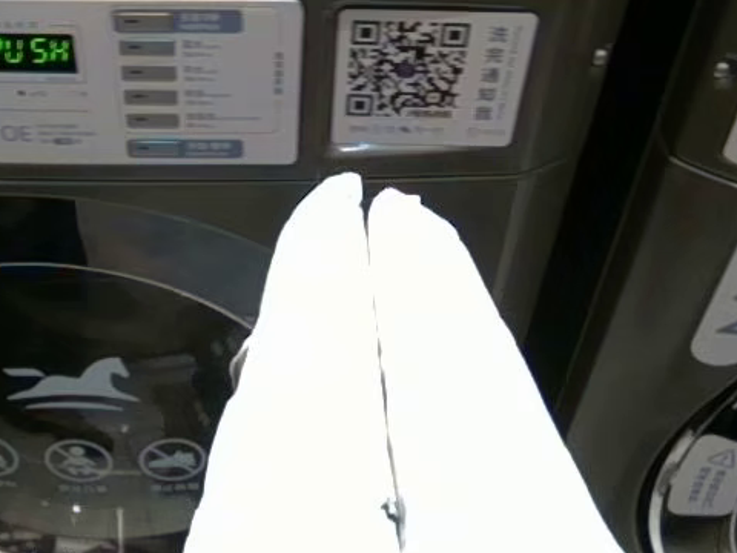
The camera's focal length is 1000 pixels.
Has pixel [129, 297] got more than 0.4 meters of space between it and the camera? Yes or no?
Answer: yes
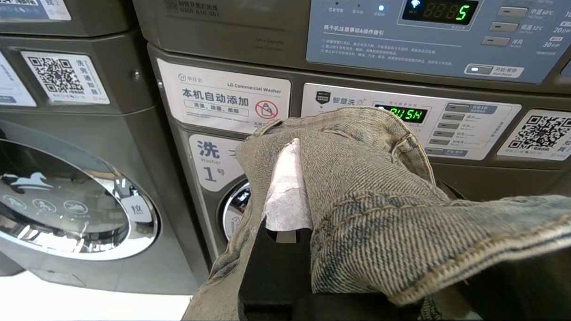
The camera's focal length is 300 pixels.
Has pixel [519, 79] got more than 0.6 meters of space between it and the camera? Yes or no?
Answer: no
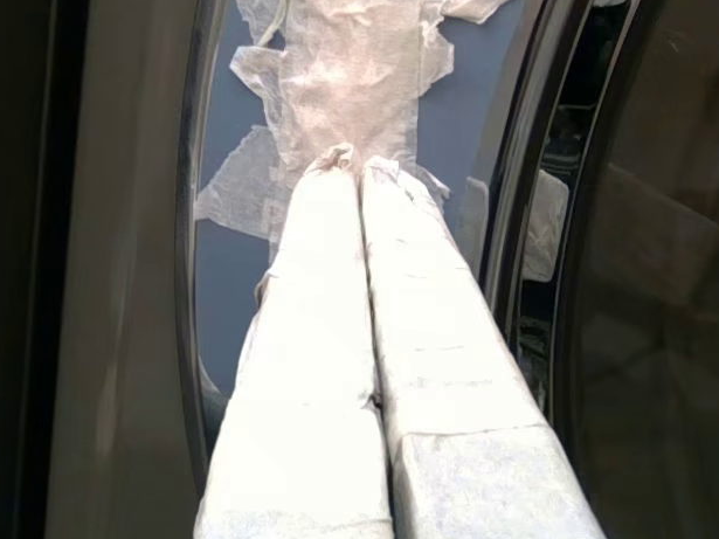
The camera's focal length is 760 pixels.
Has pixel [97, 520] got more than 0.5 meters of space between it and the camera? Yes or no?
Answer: no
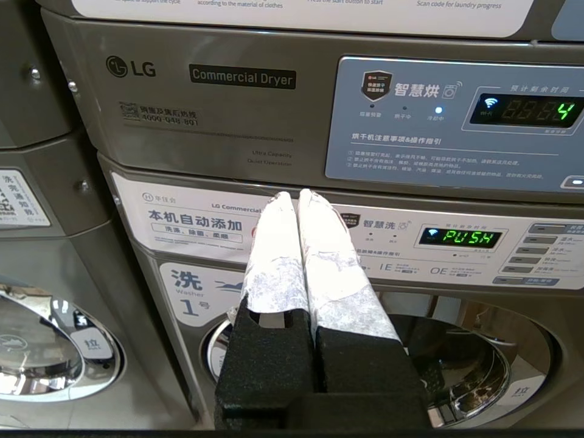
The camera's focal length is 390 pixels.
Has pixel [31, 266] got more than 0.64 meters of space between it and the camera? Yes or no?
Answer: no
